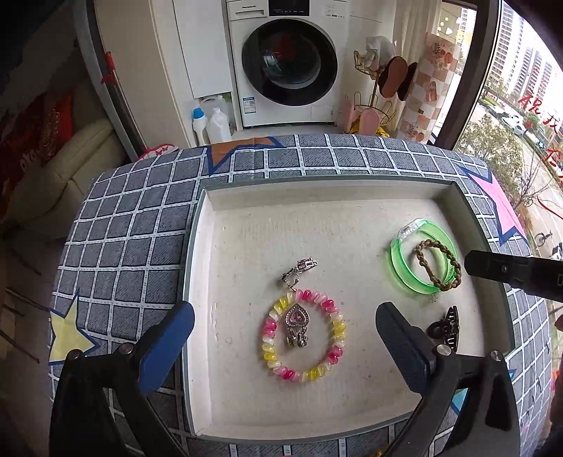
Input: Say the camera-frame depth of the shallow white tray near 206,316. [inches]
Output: Around 6.4 in.
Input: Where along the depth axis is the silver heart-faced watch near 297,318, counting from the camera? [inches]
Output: Estimated at 6.2 in.
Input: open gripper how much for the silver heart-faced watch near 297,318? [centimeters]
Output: Something like 1.6 cm.
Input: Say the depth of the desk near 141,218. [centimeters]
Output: I'd say 22.2 cm.
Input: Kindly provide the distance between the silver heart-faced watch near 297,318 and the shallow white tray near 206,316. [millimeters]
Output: I'd say 74 mm.
